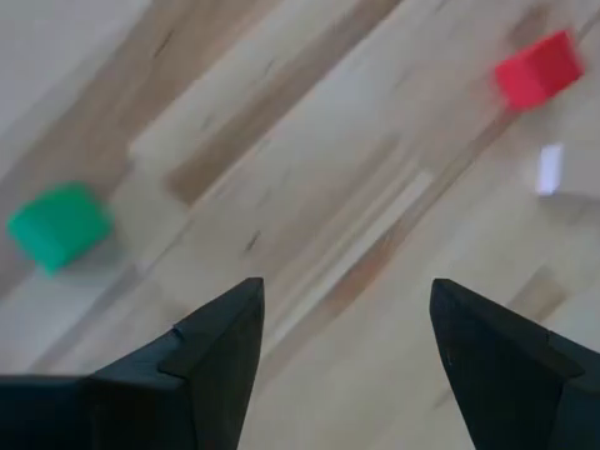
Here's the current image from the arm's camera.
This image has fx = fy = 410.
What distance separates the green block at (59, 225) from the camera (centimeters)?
Estimated at 19.5 cm.
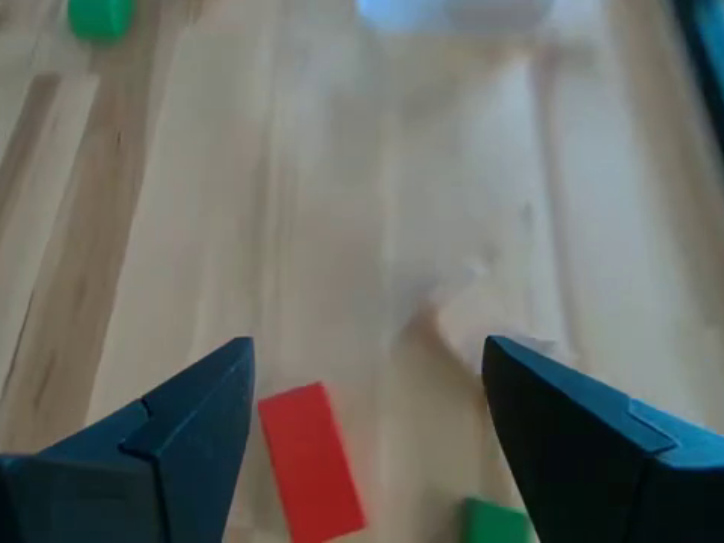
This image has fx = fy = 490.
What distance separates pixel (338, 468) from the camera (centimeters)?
Estimated at 20.0 cm.
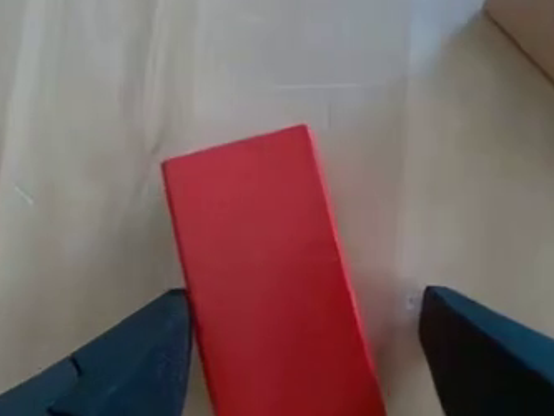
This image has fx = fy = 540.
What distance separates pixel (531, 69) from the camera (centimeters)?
Estimated at 11.8 cm.
